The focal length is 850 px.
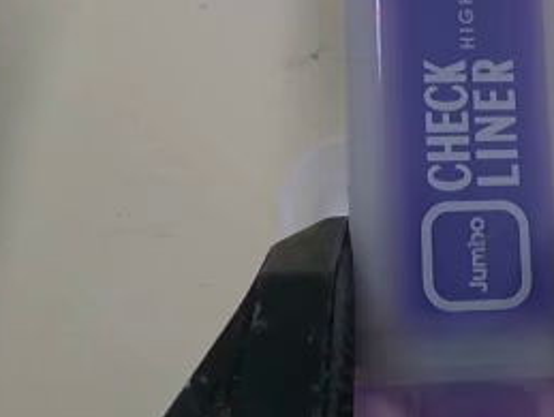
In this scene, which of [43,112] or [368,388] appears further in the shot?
[43,112]

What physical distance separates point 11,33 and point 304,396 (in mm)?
250

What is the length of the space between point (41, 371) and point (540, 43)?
0.159 metres

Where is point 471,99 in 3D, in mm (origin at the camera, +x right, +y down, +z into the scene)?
(21, -12, 90)

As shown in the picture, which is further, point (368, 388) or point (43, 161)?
point (43, 161)

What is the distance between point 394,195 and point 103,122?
17.7 cm

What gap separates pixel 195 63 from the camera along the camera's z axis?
25.7 cm

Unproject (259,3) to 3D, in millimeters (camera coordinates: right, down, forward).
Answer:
(-5, -65, 265)

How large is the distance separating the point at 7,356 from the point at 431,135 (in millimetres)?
158

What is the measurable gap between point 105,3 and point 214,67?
55 millimetres

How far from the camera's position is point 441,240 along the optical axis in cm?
8.8

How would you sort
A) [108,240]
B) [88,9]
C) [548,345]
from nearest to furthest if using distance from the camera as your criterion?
[548,345] → [108,240] → [88,9]

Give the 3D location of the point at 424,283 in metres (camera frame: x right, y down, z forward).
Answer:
(0.016, 0.008, 0.088)

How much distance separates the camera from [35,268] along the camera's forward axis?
230mm

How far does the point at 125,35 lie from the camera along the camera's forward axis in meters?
0.273

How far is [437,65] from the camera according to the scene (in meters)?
0.090

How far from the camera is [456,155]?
0.292 feet

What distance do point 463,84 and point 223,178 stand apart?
0.472 ft

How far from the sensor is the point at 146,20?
0.274m

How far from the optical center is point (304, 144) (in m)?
0.229

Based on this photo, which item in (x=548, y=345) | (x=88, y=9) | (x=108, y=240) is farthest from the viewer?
(x=88, y=9)

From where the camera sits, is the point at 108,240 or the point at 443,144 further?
the point at 108,240

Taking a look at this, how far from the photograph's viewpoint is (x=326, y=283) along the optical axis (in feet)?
0.264
